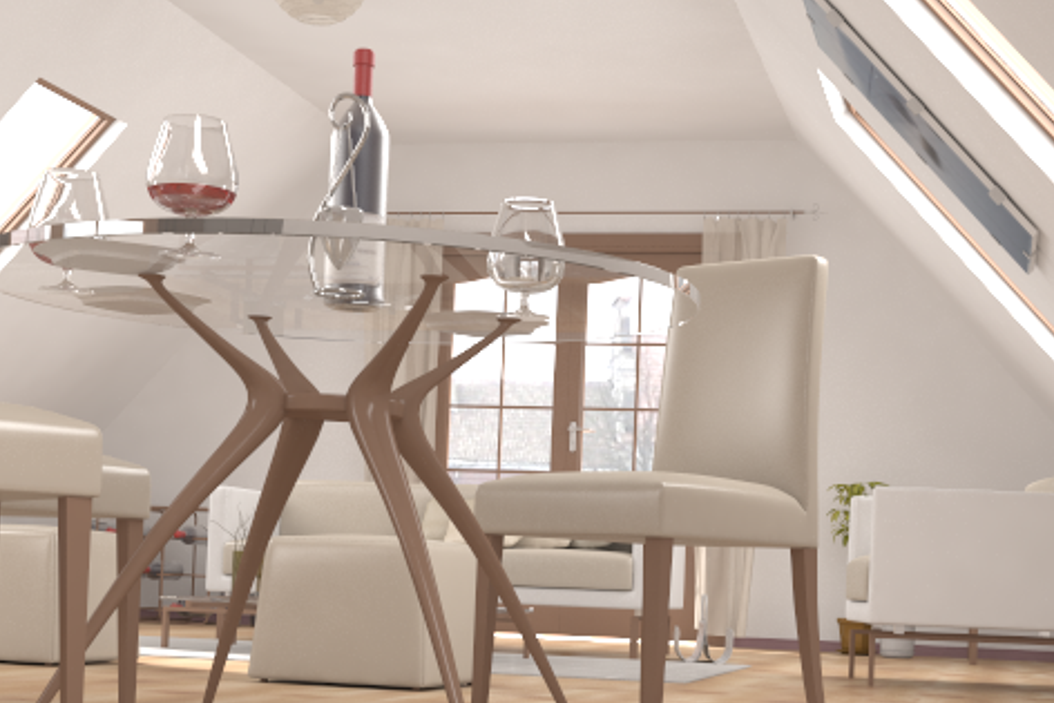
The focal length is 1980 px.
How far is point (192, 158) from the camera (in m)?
2.876
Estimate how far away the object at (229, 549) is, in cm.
731.1
